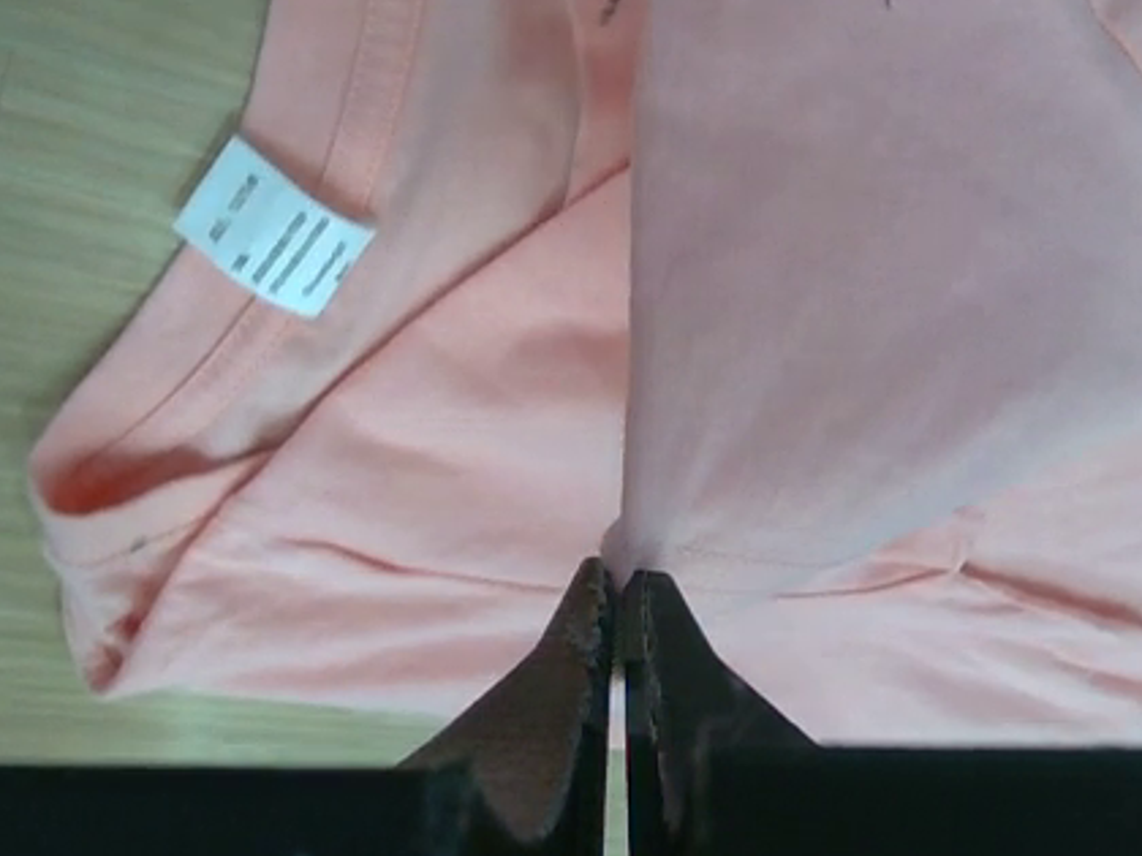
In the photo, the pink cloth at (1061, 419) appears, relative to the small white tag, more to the right.
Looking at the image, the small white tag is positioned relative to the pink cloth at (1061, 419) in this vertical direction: up.
